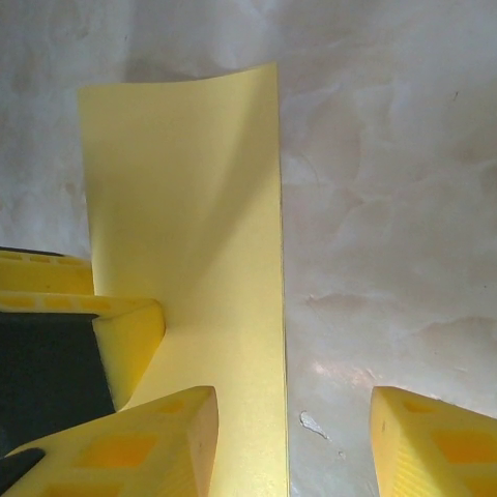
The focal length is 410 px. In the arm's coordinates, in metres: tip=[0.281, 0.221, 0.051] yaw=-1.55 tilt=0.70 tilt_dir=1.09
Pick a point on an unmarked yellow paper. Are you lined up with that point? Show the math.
Unmarked yellow paper: at (182, 168)
Going straight down, the gripper lands at: (372, 351)
Error right in the image ≈ -0.083 m
Error up in the image ≈ 0.059 m
Image right, in the arm's axes = (cos(yaw), sin(yaw)) = (cos(-1.55), sin(-1.55)) = (0.021, -1.000)
Image up, in the arm's axes = (-sin(yaw), cos(yaw)) = (1.000, 0.021)
Move = error right * image right + error up * image up = -0.083 * (0.021, -1.000) + 0.059 * (1.000, 0.021) = (0.057, 0.084) m
Target = tip + move = (0.281, 0.221) + (0.057, 0.084) = (0.338, 0.305) m
Distance to move = sqrt(0.057^2 + 0.084^2) = 0.102 m
Lined up (within 0.02 m)? 0.102 >= 0.02, so no
